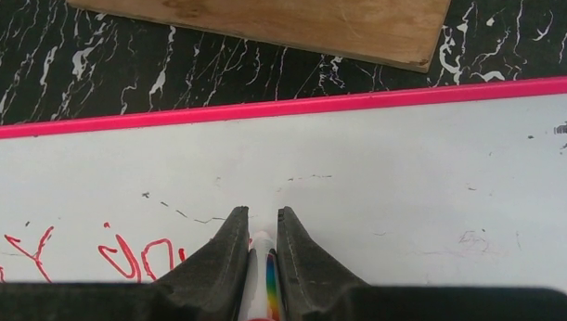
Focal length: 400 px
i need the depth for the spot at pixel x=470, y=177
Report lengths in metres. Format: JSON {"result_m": 0.172}
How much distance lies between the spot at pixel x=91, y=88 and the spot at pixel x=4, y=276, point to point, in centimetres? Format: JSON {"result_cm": 28.7}
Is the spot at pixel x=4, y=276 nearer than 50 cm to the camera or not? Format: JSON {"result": true}
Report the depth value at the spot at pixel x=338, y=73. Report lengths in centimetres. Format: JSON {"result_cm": 37.1}
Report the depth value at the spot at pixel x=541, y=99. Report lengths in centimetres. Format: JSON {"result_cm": 15.8}
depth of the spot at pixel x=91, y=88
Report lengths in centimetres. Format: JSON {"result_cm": 46.3}
